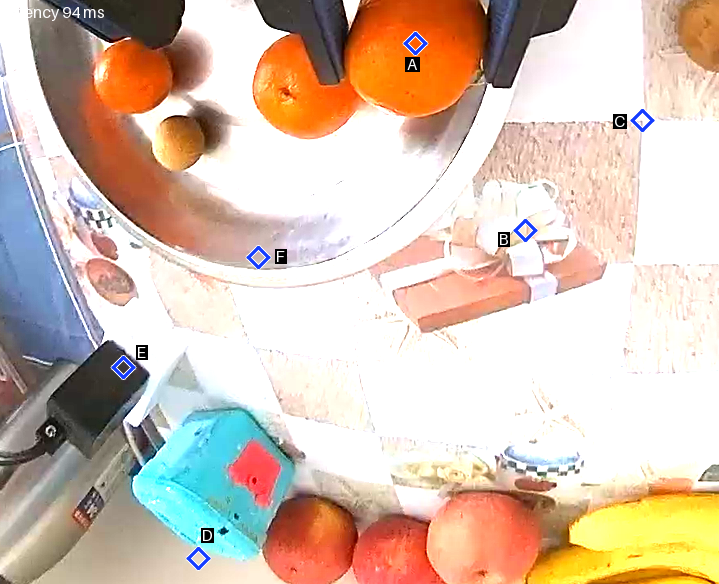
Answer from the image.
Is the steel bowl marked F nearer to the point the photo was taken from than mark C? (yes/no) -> No.
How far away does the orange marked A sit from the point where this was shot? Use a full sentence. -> The z-distance from the camera to the orange marked A is 9 centimetres.
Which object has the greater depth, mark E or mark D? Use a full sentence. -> Depth comparison of mark E and mark D: the farther is mark D.
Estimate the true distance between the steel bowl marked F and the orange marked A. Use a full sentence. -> The distance of the steel bowl marked F from the orange marked A is about 14 centimetres.
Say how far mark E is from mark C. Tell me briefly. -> Straight-line distance, mark E to mark C: 31 centimetres.
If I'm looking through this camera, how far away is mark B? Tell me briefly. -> From the lens, mark B is about 19 centimetres away.
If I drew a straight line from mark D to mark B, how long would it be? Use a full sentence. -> The 3D distance between mark D and mark B comes to 46 centimetres.
